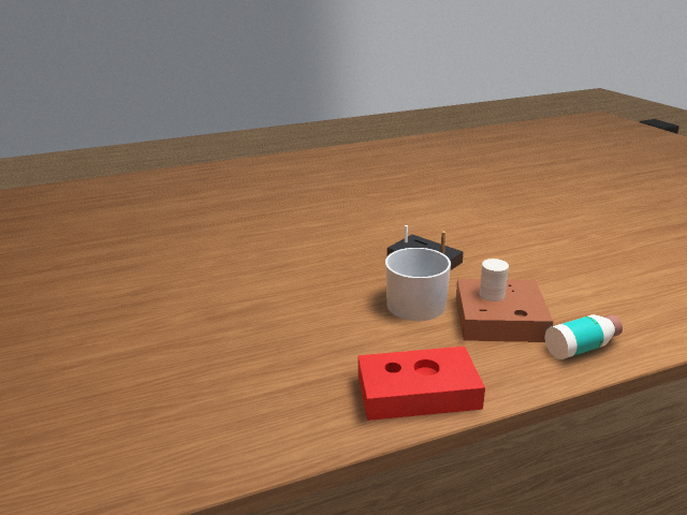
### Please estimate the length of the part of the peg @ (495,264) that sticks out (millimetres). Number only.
53

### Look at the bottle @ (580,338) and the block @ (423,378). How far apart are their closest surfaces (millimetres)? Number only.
127

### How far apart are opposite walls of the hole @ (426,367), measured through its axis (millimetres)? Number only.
33

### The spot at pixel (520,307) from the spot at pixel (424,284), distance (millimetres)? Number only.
144

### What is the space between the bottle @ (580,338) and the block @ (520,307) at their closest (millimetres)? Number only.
6

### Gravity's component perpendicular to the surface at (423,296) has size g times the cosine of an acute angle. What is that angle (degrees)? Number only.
88

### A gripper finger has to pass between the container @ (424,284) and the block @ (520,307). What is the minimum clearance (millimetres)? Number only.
16

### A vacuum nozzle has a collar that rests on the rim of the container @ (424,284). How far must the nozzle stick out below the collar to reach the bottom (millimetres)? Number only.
74

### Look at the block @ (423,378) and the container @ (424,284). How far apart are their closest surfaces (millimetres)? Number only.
116

